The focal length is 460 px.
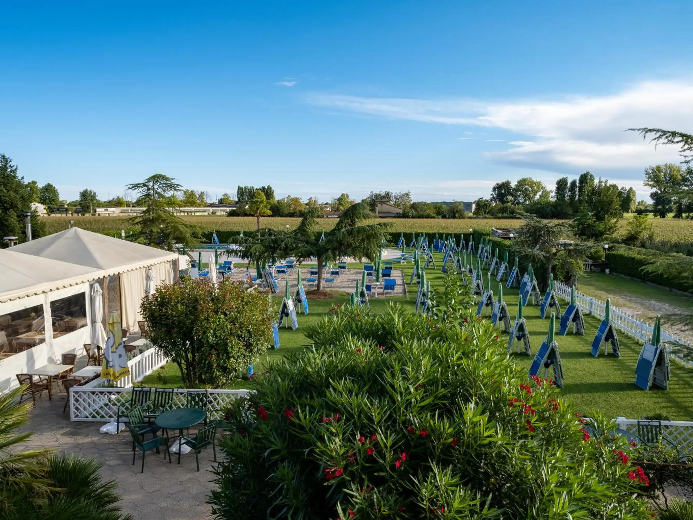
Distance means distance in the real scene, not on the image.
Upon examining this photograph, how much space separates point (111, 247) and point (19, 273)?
410 cm

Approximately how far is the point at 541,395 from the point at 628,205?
5535 cm

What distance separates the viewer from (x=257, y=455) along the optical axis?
138 inches

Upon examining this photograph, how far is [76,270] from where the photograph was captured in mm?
10786

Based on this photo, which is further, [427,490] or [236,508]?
[236,508]

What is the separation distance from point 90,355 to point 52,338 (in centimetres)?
95

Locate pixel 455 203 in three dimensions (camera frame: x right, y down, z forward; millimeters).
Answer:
(17467, -8957, 73583)

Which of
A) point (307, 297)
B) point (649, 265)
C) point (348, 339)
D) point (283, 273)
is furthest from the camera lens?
point (283, 273)

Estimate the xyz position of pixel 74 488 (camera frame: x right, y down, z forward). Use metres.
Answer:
(-2.11, 1.78, 3.68)

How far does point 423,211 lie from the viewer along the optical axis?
71057 millimetres

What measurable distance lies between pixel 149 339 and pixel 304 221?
449 inches

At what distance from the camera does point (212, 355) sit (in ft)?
26.4

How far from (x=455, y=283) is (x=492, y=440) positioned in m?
3.12

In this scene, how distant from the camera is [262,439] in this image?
346 centimetres

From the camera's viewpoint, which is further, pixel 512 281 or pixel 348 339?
pixel 512 281

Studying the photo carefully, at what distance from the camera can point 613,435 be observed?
4983 mm

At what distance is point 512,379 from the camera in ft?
11.7

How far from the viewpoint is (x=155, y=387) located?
8.43 metres

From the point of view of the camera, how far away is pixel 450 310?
5629mm

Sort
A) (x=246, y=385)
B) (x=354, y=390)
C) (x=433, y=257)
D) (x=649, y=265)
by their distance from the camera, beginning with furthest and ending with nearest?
1. (x=433, y=257)
2. (x=246, y=385)
3. (x=649, y=265)
4. (x=354, y=390)

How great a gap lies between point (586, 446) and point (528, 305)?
608 inches

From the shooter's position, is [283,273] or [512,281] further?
[283,273]

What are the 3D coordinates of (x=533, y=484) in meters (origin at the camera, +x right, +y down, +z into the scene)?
(1.13, 1.35, 2.77)
